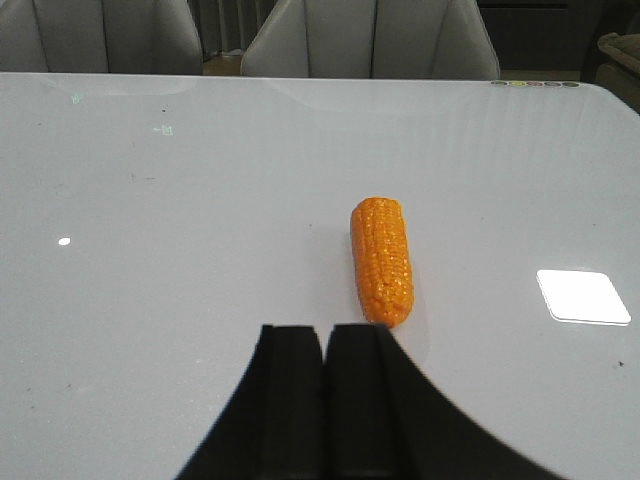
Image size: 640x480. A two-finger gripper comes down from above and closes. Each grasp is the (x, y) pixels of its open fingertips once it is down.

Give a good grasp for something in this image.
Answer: [[340, 270], [420, 269]]

